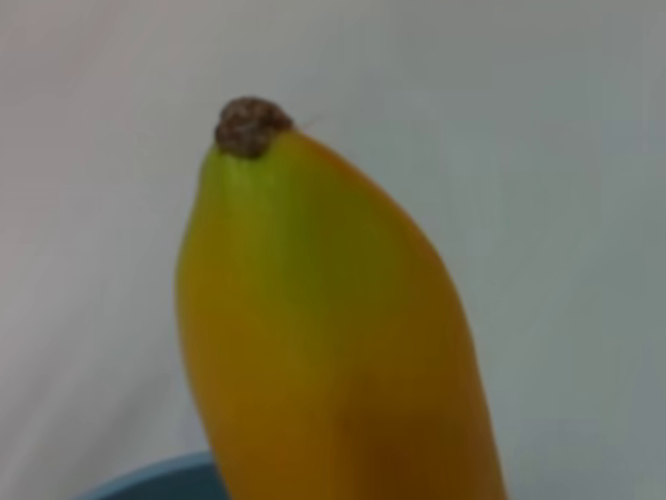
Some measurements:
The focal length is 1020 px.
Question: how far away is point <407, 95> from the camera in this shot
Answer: About 31.6 centimeters.

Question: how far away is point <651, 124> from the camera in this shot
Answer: About 28.3 centimeters.

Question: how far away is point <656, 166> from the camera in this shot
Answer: About 27.6 centimeters.

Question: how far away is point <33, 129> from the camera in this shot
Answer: About 36.2 centimeters.

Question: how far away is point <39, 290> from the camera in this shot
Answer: About 32.4 centimeters.

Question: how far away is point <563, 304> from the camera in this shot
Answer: About 26.4 centimeters.

